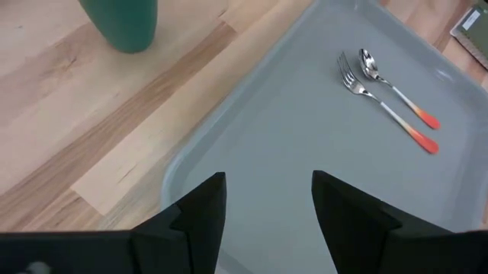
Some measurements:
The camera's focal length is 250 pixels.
Forward gap along the approach axis between gripper tips and the fork at x=351, y=82? Tell me briefly.
Approx. 27.2 cm.
I need the approach-axis distance from the fingertips to the spoon at x=367, y=61. Tell me briefly.
About 28.9 cm along the axis.
How far left or right of the fingertips is the spoon at x=367, y=61? Tell me briefly.
That's 16.9 cm to the right.
is the fork at x=351, y=82 on the gripper's right side
Return a boolean.
true
Please tell me if, in the camera image, the end effector must shift up or down to be aimed at the spoon at x=367, y=61. Tell me briefly.
Up, in the image.
